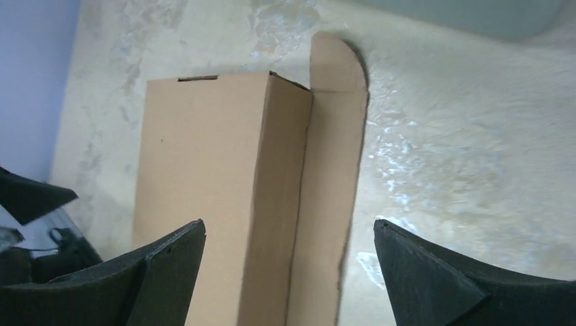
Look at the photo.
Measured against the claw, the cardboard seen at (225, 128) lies left.
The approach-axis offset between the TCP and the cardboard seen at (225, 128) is 12 centimetres.
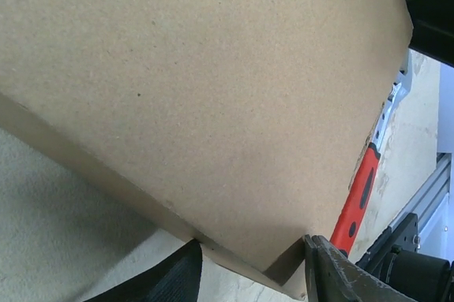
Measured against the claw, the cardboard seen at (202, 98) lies left.
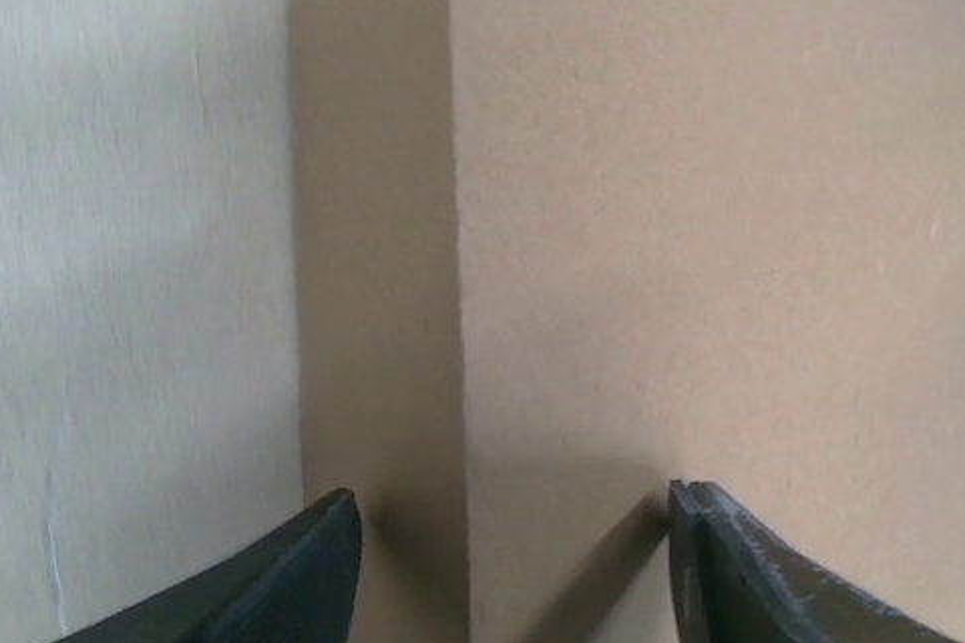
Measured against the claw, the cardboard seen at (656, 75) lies right.
